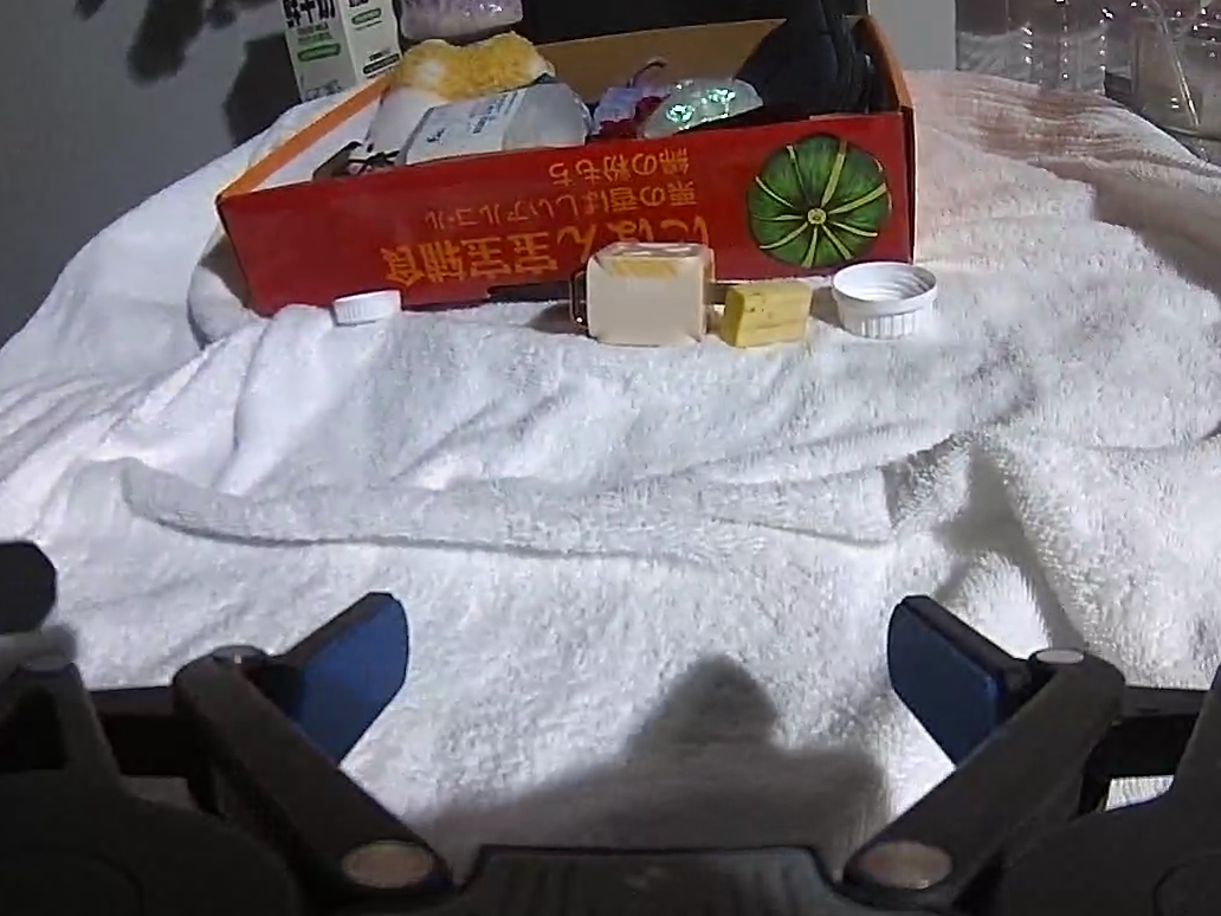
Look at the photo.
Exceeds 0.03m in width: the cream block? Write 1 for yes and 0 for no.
1
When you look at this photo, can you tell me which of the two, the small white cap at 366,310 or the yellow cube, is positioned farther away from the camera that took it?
small white cap
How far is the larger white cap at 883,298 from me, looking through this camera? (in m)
0.326
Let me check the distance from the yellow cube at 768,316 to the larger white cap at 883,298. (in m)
0.052
